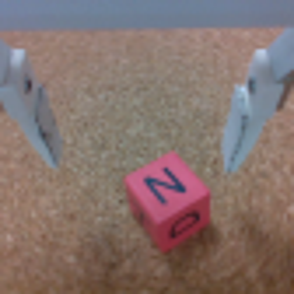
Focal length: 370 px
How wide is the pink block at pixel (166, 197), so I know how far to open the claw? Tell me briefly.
Approximately 0.034 m.
